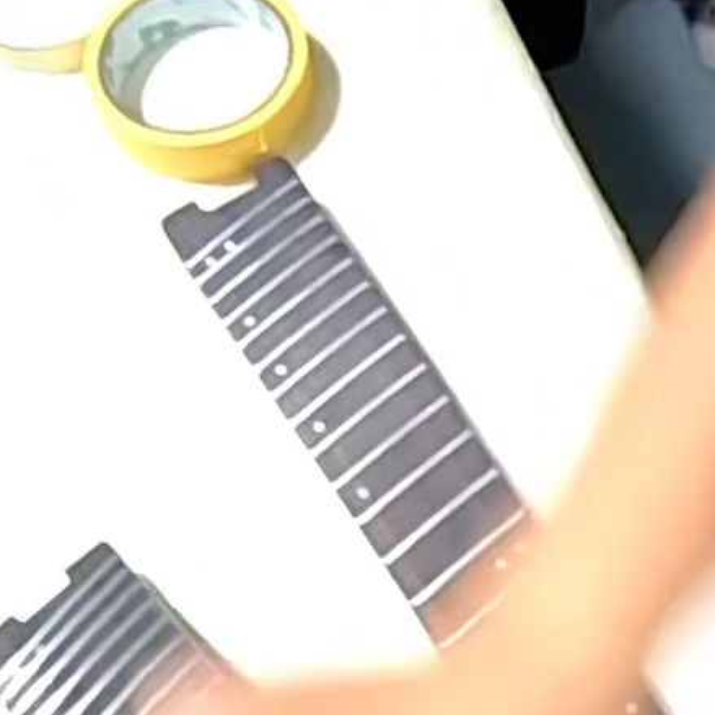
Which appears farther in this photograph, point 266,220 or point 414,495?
point 266,220

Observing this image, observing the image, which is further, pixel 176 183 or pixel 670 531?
pixel 176 183

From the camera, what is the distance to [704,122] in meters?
1.451

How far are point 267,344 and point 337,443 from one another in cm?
4.9

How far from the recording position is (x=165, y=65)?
58.0 centimetres

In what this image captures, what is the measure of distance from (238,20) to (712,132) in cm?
99.4

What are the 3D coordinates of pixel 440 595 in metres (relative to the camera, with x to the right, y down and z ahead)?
(0.028, 0.080, 0.423)

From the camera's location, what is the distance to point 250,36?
0.575 m

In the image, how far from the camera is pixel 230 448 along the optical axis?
47.7 cm

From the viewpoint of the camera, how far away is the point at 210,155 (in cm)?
52.5

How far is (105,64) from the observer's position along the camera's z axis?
552mm

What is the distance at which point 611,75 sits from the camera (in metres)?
1.480

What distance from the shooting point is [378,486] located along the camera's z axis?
17.45 inches

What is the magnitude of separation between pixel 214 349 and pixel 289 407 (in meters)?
0.042

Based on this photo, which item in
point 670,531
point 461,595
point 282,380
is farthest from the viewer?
point 282,380

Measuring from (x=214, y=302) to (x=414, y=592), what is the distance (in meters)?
0.137

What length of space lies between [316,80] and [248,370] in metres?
0.135

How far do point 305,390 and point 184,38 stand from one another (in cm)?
19.7

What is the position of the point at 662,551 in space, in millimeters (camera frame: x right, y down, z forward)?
(71, 45, 289)

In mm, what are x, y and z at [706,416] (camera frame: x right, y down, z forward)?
(82, 14, 293)

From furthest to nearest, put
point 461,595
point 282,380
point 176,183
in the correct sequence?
point 176,183
point 282,380
point 461,595

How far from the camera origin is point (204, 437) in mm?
488

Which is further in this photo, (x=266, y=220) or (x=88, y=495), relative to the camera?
(x=88, y=495)
